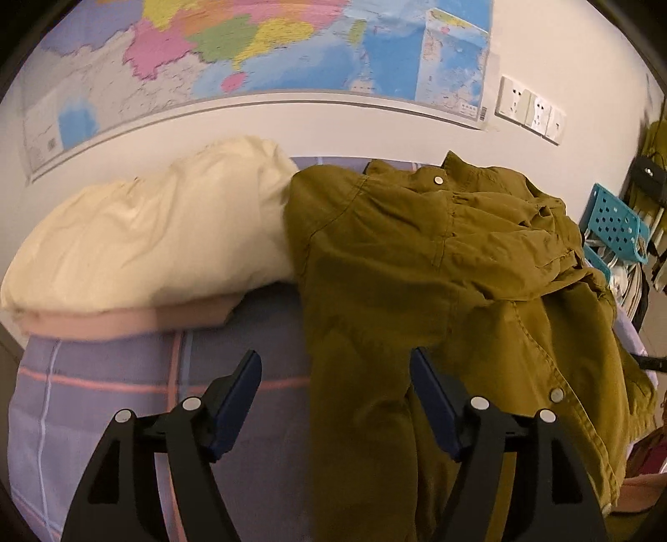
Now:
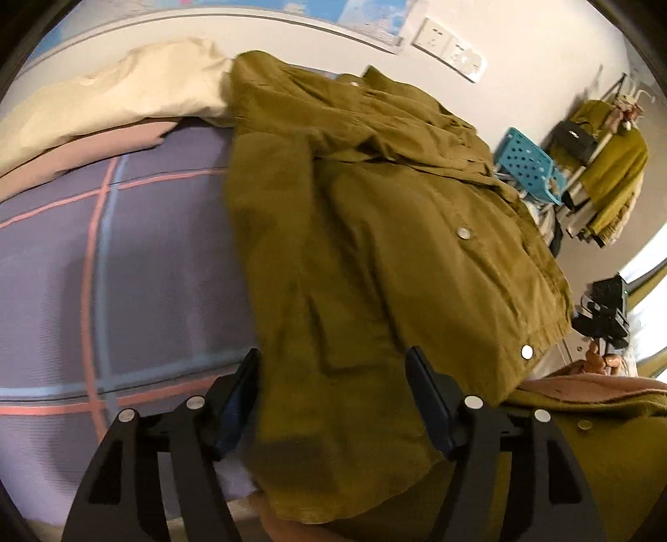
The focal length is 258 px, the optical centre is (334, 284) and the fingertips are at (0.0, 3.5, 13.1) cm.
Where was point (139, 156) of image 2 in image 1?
[209, 338]
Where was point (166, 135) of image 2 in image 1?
[235, 310]
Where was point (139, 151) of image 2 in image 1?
[206, 330]
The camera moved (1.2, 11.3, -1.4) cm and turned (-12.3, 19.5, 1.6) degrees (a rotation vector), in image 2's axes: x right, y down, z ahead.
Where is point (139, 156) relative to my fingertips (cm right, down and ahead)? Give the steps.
Same point in image 1: (209, 338)
Lens distortion: too large to triangulate
Depth by eye ≈ 16.5 cm
Right of the camera ≈ -18.1 cm
Down from the camera ≈ -11.8 cm
From the fingertips = (right, down, depth) - fingertips = (-18.1, -11.8, 16.5) - (0.0, 3.5, 13.1) = (-18.1, -15.3, 3.4) cm
Between the fingers? no
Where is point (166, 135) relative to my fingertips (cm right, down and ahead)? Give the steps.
Same point in image 1: (235, 310)
Lens distortion: too large to triangulate
Depth by eye ≈ 18.9 cm
Right of the camera ≈ -17.1 cm
Down from the camera ≈ -15.3 cm
From the fingertips = (right, down, depth) - fingertips = (-17.1, -15.3, 18.9) - (0.0, 3.5, 13.1) = (-17.1, -18.8, 5.8) cm
Between the fingers? no
